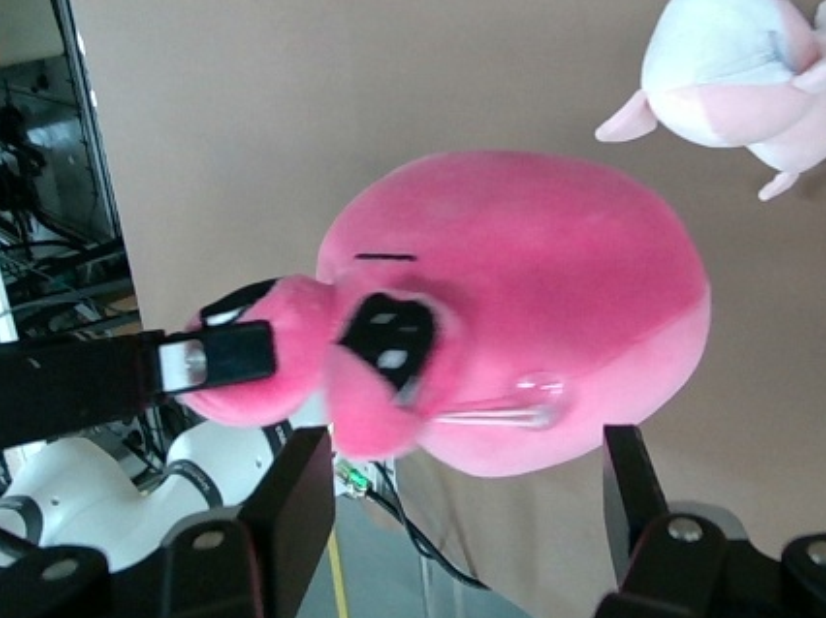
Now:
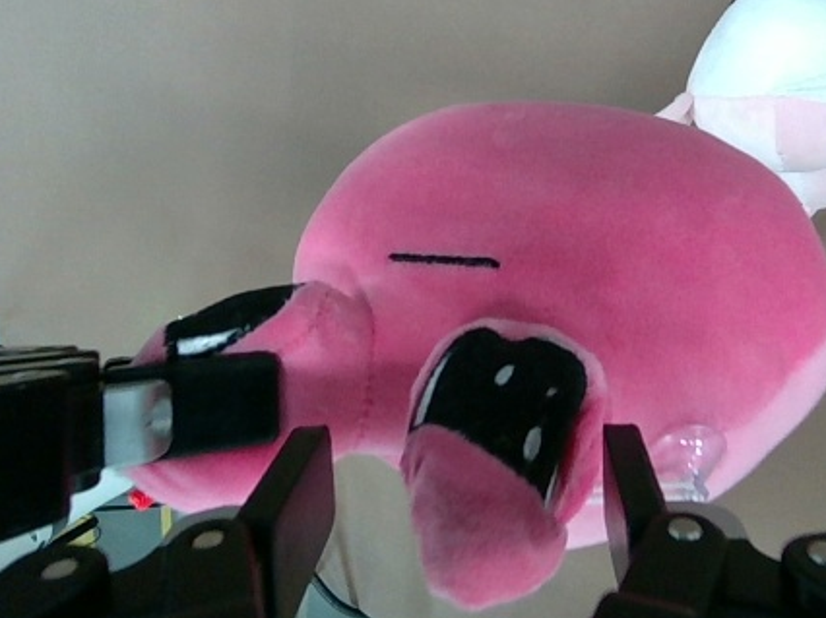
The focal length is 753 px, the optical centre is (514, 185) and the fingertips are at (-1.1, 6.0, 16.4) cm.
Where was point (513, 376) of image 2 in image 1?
[392, 320]
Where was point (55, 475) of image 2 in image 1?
[135, 391]
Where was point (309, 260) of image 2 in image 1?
[320, 261]
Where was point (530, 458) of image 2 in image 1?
[392, 367]
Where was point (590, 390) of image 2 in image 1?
[441, 333]
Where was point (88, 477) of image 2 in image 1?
[156, 395]
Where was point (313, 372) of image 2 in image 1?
[292, 331]
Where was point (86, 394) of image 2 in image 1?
[149, 348]
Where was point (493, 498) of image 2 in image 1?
[359, 385]
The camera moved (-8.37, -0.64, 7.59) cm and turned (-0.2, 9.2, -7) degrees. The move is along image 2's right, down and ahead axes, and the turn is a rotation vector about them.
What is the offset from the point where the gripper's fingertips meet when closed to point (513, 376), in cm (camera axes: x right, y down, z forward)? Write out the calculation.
Same point in image 1: (392, 320)
Lens distortion: small
Corrected for the turn = (392, 320) rotated by (0.2, -9.2, 7) degrees = (248, 299)
Disparity in x = 248 - 513 = -265 px
Pixels from centre = 248 - 514 = -266 px
Depth = (focal length · move right - pixels from centre · move ahead) / disparity = (753 · (-8.37) - (-266) · 7.59) / (-265) = (-6302.61 - (-2018.94)) / (-265) = -4283.67 / (-265) = 16.2 cm
Right of the camera = (x - centre x) · depth / focal length = (513 - 514) · 16.2 / 753 = 0.0 cm
Down from the camera = (y - centre y) · depth / focal length = (376 - 185) · 16.2 / 753 = 4.1 cm
Offset = (right, down, depth) - fingertips = (0.0, 4.1, 16.2) - (-1.1, 6.0, 16.4) = (1.1, -1.9, -0.2) cm
Would closing now pinch that exact spot? no
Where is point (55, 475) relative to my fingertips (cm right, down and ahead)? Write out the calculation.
Same point in image 1: (135, 391)
Lens distortion: small
Corrected for the turn = (135, 391) rotated by (0.2, -9.2, 7) degrees = (-56, 349)
Disparity in y = 349 - 475 = -126 px
Pixels from centre = 349 - 185 = 164 px
Depth = (focal length · move down - pixels from centre · move ahead) / disparity = (753 · (-0.64) - 164 · 7.59) / (-126) = (-481.92 - 1244.76) / (-126) = -1726.68 / (-126) = 13.7 cm
Right of the camera ≈ -8.5 cm
Down from the camera ≈ 5.4 cm
Offset = (right, down, depth) - fingertips = (-8.5, 5.4, 13.7) - (-1.1, 6.0, 16.4) = (-7.4, -0.6, -2.7) cm
Would closing now pinch that exact spot? no
